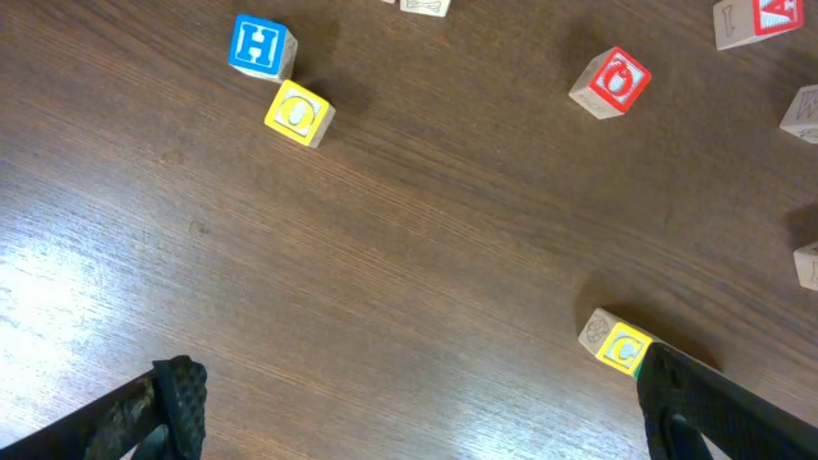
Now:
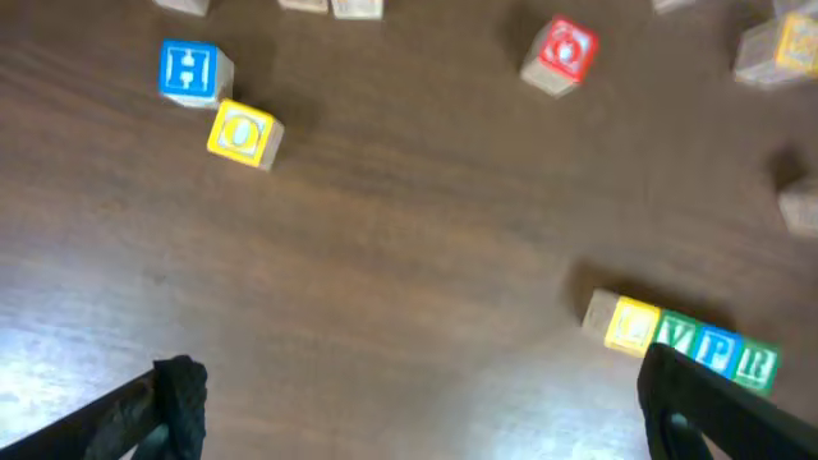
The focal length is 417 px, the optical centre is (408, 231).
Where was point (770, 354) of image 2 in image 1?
hidden
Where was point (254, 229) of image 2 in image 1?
[295, 199]
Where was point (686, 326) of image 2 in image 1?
hidden
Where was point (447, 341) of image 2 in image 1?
[452, 329]
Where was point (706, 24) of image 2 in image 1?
[764, 71]
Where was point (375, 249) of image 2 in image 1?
[401, 236]
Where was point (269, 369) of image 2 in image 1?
[289, 326]
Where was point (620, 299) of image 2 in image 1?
[618, 321]
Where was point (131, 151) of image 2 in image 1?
[193, 109]
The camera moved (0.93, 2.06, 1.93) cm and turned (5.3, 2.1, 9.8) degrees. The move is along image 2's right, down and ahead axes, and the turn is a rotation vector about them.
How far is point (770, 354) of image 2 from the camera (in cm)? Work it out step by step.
Match in image 1: hidden, so can't triangulate
Depth ≈ 27.5 cm
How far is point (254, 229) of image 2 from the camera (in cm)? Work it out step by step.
Match in image 1: (295, 199)
Lens distortion: small
With the camera's turn undone = (295, 199) rotated by (-5.3, -2.1, -9.8) degrees = (278, 259)
Disparity in y = 259 - 229 = 30 px
Pixels from centre = 259 - 231 = 28 px
Depth = (focal length × move down - pixels from centre × move ahead) / disparity = (417 × 2.06 - 28 × 1.93) / 30 = (859.02 - 54.04) / 30 = 804.98 / 30 = 26.8 cm
